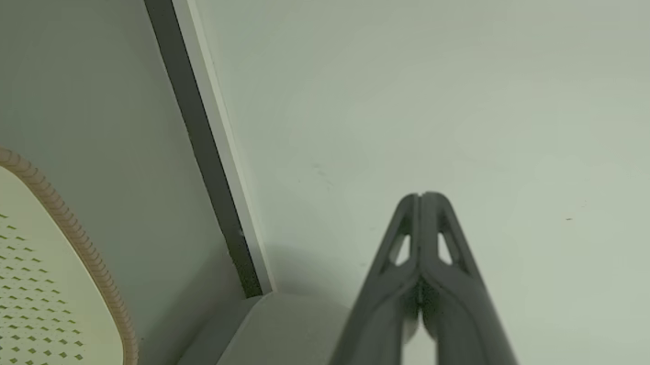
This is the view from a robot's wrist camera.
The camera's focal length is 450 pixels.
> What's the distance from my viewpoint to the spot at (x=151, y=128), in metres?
Approx. 0.700 metres
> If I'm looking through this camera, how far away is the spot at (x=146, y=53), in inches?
Approx. 26.6 inches
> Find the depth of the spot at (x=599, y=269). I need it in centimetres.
Approx. 56.8 centimetres
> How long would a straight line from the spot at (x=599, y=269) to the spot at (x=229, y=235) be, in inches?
Approx. 25.2 inches
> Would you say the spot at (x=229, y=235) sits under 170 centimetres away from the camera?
Yes
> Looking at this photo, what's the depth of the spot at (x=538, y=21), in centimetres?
Approx. 46.6 centimetres
